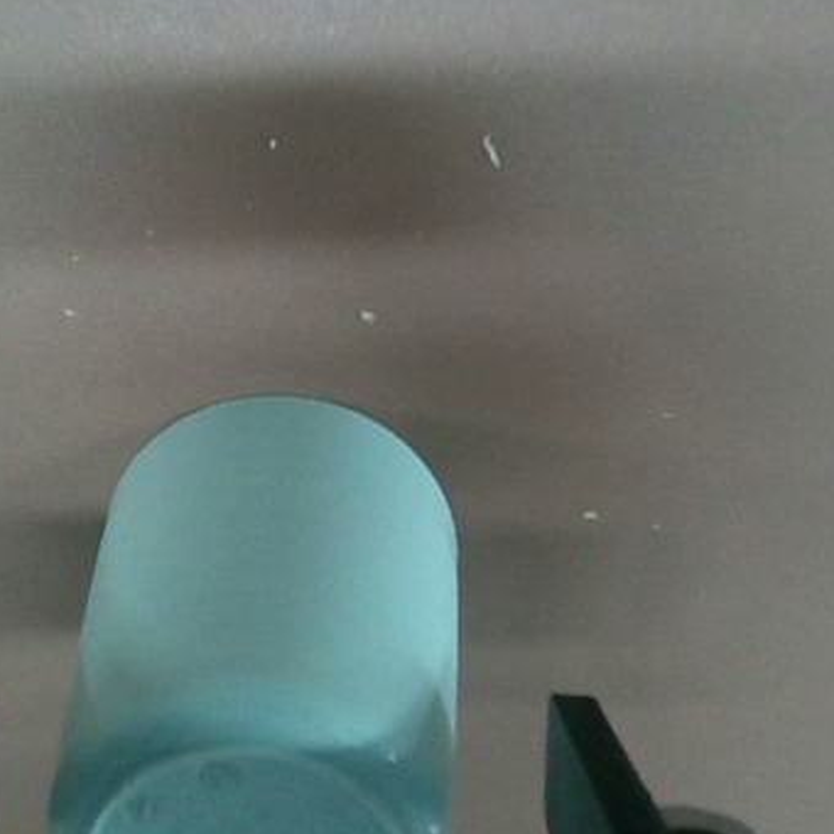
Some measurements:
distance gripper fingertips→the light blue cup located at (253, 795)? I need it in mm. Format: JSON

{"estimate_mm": 42}

